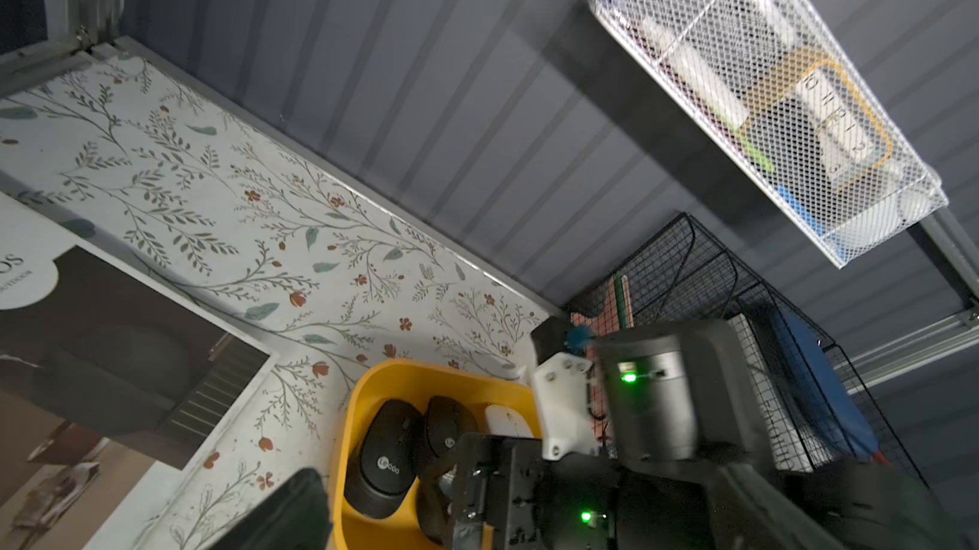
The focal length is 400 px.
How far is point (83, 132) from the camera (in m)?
0.38
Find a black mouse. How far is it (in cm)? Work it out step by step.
Position in the image: (379, 472)
Edges: (360, 444), (414, 476)
Size in the image = √((414 - 360)² + (476 - 444)²) = 63 px
Actual size ≈ 5.5 cm
Depth = focal length · actual size / size in the image = 400 · 5.5 / 63 = 34.9 cm
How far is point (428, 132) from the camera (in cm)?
53.4
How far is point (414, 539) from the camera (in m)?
0.35
